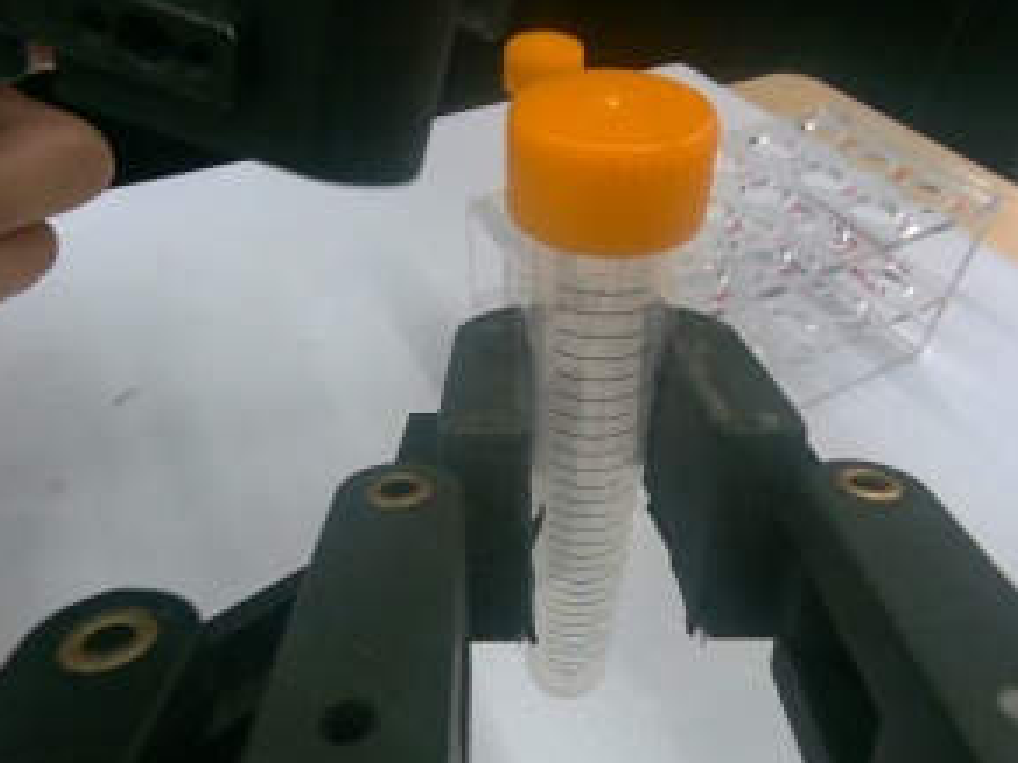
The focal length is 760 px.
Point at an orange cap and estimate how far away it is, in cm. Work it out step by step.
Location: (613, 131)
Opposite edges: (509, 162), (711, 162)
Span in the image = 711 - 509 = 202 px
Physical span: about 1.9 cm
Depth = focal length * physical span / span in the image = 760 * 1.9 / 202 = 7.1 cm
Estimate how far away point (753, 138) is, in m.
0.275
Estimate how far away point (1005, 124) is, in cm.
128.3
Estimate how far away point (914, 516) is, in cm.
6.8
